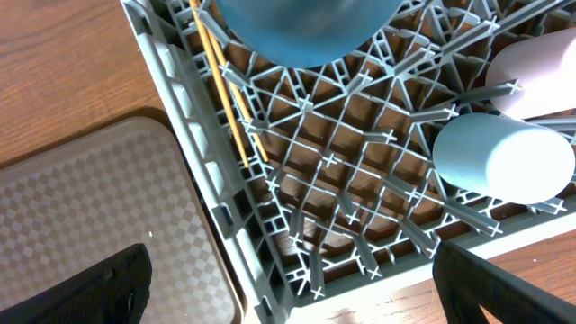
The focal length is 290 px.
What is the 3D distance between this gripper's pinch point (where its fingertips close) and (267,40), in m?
0.193

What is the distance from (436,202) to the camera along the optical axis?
32.9cm

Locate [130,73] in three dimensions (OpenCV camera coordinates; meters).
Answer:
(-0.186, -0.105, 0.348)

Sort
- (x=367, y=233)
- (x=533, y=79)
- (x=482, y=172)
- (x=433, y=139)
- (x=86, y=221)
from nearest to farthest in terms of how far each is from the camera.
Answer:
1. (x=482, y=172)
2. (x=533, y=79)
3. (x=433, y=139)
4. (x=367, y=233)
5. (x=86, y=221)

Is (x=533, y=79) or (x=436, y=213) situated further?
(x=436, y=213)

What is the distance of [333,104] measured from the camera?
1.062 ft

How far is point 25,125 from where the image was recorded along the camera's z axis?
36.4 centimetres

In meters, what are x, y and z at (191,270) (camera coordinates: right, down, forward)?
(-0.117, 0.137, 0.364)

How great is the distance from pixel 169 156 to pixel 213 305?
195mm

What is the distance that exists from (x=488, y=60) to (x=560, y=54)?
87mm

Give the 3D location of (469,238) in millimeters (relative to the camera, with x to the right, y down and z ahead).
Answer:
(206, 88, 324)

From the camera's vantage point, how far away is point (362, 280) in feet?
1.084

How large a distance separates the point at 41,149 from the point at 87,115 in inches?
3.05

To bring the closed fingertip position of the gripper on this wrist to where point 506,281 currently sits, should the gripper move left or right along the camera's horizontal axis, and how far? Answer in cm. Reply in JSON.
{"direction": "right", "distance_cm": 5.1}

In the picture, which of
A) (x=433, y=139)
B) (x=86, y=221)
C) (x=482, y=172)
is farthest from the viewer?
(x=86, y=221)

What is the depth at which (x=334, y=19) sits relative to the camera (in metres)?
0.205

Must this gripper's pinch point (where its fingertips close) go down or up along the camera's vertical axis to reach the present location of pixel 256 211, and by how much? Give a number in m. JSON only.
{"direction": "down", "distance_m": 0.023}

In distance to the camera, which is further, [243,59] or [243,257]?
[243,59]

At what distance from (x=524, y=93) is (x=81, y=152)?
0.478m

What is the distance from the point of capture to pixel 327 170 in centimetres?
33.9

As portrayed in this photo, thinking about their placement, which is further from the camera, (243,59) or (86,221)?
(86,221)

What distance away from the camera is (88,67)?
1.151 ft

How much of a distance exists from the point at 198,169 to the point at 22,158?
0.290 metres

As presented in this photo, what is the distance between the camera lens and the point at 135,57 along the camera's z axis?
1.133 ft

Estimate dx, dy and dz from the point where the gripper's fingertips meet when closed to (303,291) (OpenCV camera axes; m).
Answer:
(0.022, 0.119, 0.249)

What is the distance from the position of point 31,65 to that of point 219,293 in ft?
1.199

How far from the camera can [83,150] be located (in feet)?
1.179
